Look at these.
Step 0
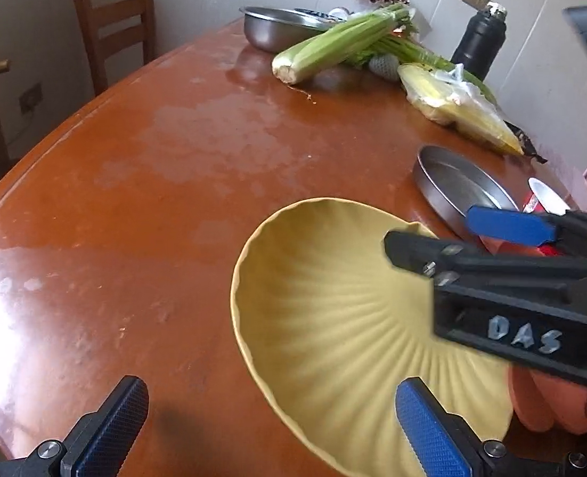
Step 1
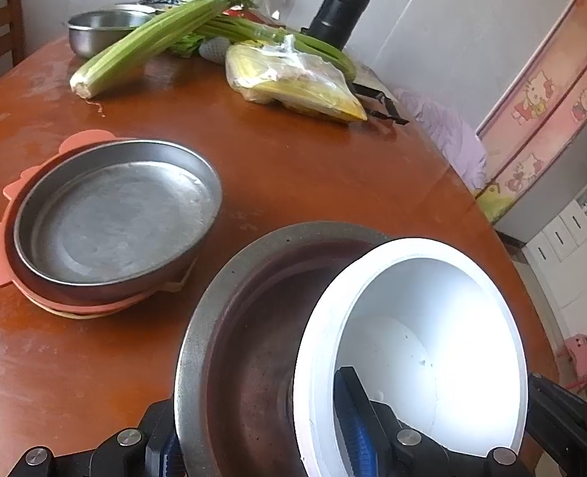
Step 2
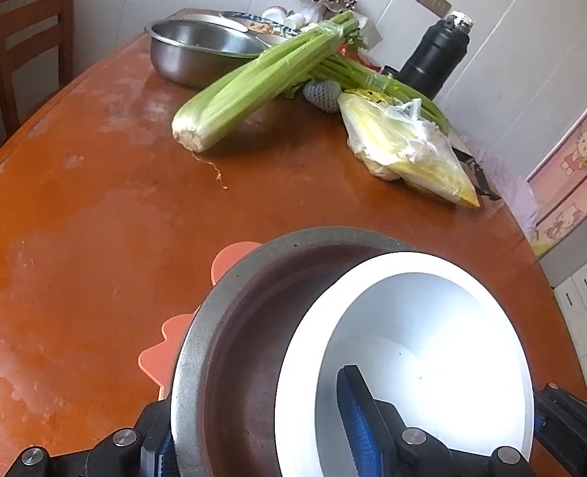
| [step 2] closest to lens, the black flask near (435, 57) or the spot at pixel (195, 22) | The spot at pixel (195, 22) |
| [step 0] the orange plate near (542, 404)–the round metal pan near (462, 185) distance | 24 centimetres |
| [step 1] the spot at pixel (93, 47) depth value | 36 centimetres |
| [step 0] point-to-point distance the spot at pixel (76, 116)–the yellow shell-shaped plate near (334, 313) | 28 centimetres |
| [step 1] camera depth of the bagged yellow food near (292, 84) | 42 centimetres |
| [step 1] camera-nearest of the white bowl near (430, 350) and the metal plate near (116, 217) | The white bowl |
